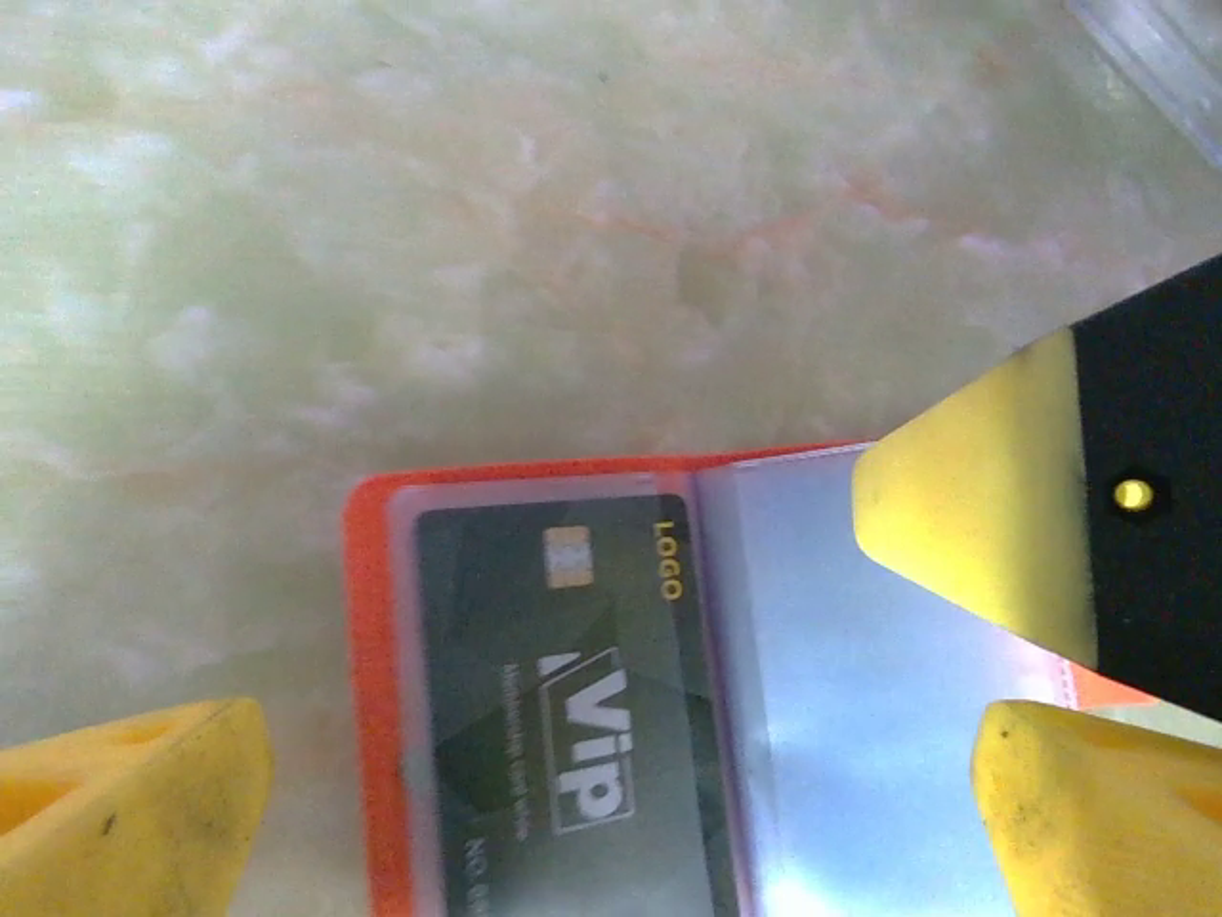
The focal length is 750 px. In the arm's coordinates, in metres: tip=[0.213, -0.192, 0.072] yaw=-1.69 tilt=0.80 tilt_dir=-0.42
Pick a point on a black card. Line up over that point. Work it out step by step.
Black card: at (569, 698)
Where the gripper would land: (550, 677)
Gap right in the picture ≈ 0.003 m
Gap up in the picture ≈ -0.004 m
Picture right, in the arm's axes = (cos(yaw), sin(yaw)) = (cos(-1.69), sin(-1.69)) = (-0.119, -0.993)
Picture up, in the arm's axes = (-sin(yaw), cos(yaw)) = (0.993, -0.119)
Move = gap right · picture right + gap up · picture up = 0.003 · (-0.119, -0.993) + (-0.004) · (0.993, -0.119) = (-0.004, -0.003) m
Goal = tip + move = (0.213, -0.192) + (-0.004, -0.003) = (0.209, -0.195) m
Distance to move = √((-0.004)² + (-0.003)²) = 0.005 m
Lined up to begin with (within 0.02 m)? 0.005 < 0.02, so yes
